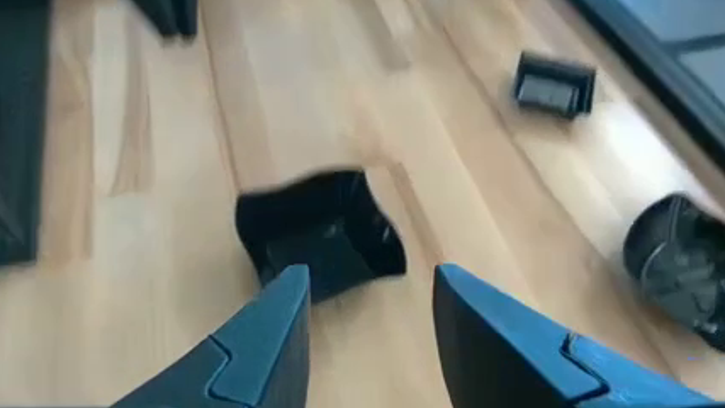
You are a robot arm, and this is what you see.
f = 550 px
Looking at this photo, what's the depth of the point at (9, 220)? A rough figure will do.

31 cm

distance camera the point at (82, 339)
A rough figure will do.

31 cm

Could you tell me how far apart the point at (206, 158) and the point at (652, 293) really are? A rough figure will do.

31 cm

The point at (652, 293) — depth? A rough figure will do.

34 cm

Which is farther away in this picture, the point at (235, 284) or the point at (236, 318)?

the point at (235, 284)

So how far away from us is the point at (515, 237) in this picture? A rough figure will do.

38 cm

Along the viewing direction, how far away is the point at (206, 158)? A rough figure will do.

40 cm

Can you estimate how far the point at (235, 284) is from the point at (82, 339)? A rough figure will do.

9 cm

